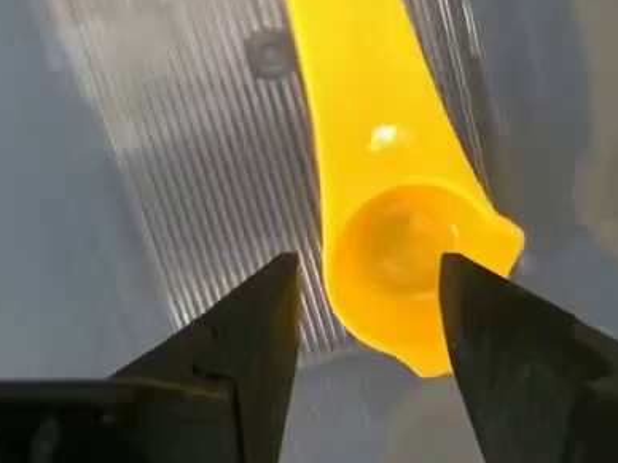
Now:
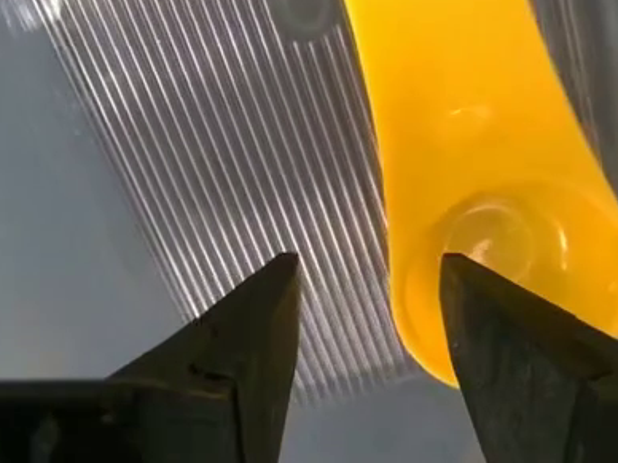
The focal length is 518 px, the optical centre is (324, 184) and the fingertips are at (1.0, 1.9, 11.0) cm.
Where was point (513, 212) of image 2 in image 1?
[417, 210]
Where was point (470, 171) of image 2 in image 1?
[383, 174]
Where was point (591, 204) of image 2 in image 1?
[471, 204]
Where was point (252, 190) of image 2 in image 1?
[231, 217]
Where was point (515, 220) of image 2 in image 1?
[419, 216]
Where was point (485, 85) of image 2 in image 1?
[393, 111]
